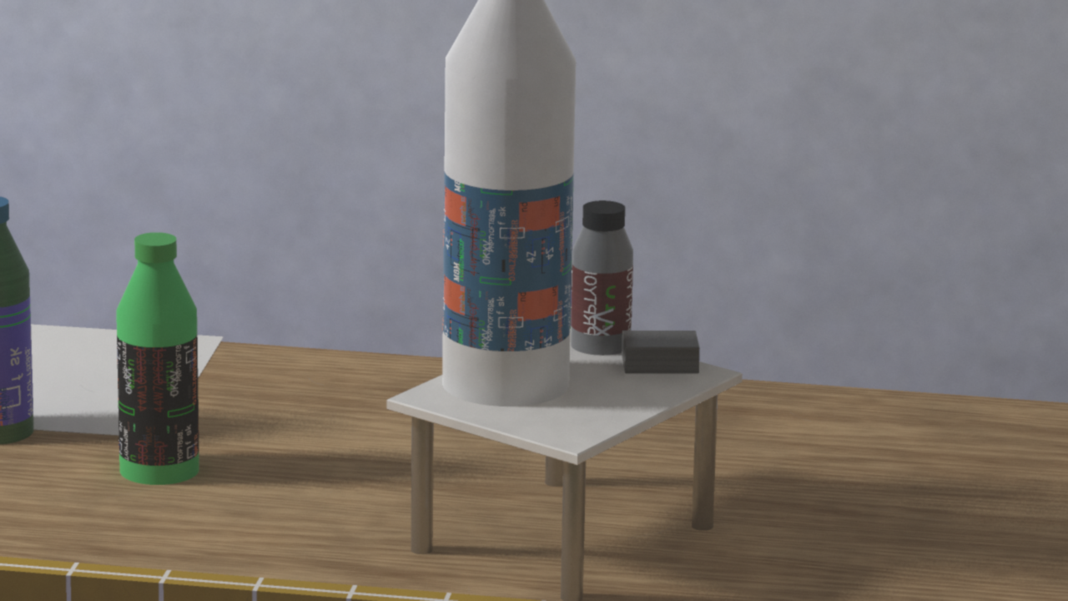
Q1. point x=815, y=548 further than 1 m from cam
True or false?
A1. true

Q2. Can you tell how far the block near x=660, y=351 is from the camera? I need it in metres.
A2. Measured from the camera, the block near x=660, y=351 is 2.69 m away.

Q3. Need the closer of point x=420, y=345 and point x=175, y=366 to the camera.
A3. Point x=420, y=345 and point x=175, y=366 differ in depth, and the closer of them is point x=175, y=366.

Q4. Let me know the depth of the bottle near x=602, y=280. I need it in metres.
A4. The camera sees the bottle near x=602, y=280 at a depth of 2.71 m.

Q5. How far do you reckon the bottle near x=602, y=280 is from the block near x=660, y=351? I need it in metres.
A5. Measured in 3D, the distance from the bottle near x=602, y=280 to the block near x=660, y=351 is 0.07 m.

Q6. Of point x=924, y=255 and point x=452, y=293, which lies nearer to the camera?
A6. In the depth comparison of point x=924, y=255 and point x=452, y=293, the closer one is point x=452, y=293.

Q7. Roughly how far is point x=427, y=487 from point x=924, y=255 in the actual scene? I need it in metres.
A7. Point x=427, y=487 and point x=924, y=255 sit about 0.77 m from each other.

